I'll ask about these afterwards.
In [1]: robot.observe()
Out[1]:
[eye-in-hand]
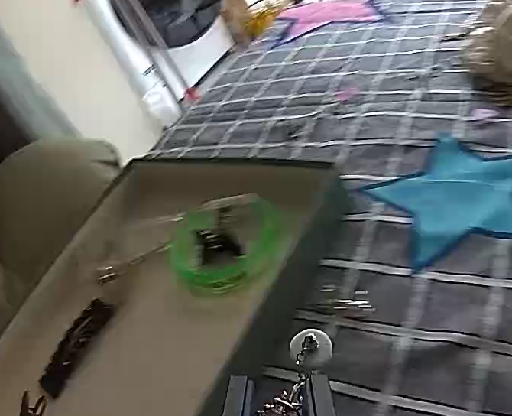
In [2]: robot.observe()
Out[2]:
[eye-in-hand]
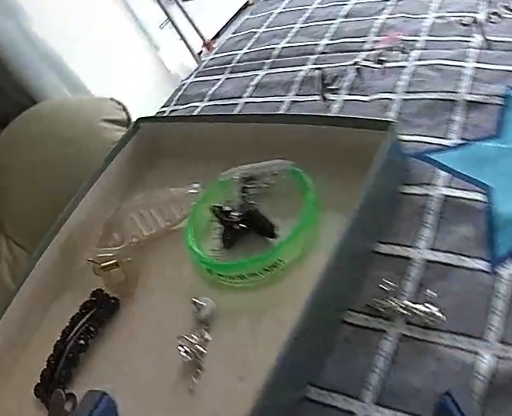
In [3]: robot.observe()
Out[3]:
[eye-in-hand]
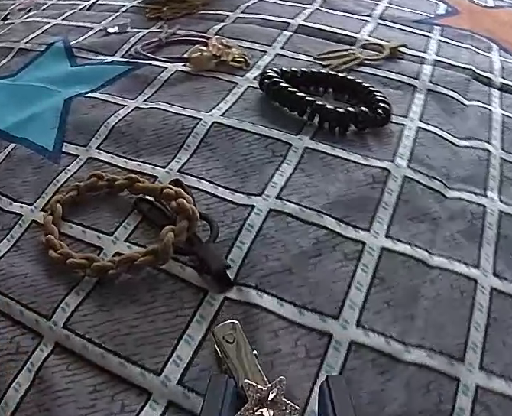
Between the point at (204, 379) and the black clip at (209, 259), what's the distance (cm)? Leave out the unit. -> 3.8
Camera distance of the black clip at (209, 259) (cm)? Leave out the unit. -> 14.8
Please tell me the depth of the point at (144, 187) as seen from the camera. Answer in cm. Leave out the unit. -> 17.3
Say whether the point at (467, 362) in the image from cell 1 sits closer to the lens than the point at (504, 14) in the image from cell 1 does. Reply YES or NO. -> YES
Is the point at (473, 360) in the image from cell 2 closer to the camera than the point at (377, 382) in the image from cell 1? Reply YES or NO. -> YES
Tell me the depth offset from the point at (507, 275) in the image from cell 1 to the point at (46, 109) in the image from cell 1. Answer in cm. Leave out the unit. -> 75.9
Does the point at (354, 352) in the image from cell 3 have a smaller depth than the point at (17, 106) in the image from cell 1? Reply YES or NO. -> YES
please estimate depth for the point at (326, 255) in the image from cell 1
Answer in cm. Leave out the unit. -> 28.9
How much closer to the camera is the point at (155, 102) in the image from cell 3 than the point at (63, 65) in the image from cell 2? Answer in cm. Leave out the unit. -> 71.0
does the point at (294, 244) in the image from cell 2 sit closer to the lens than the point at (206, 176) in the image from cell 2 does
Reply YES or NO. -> YES
